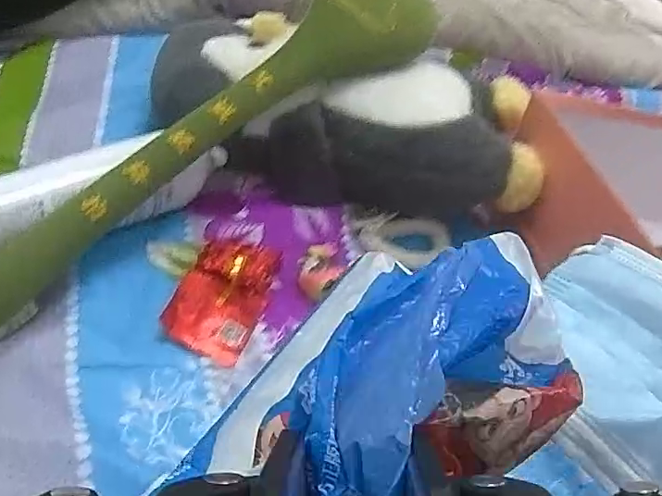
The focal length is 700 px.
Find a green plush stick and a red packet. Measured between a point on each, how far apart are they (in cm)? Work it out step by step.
Green plush stick: pixel (191, 140), depth ~ 44.2 cm
Red packet: pixel (223, 298), depth ~ 43.9 cm
Offset across the image ~ 10.7 cm
Depth offset = 44.2 - 43.9 = 0.3 cm
Straight-line distance = sqrt(offset across the image**2 + depth offset**2) = sqrt(10.7**2 + 0.3**2) = 10.7 cm
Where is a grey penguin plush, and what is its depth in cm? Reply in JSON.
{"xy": [376, 122], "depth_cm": 50.5}
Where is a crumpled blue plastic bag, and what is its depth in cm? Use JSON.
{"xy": [404, 343], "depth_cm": 16.9}
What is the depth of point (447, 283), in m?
0.188
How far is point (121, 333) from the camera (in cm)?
40.5
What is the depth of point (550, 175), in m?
0.514
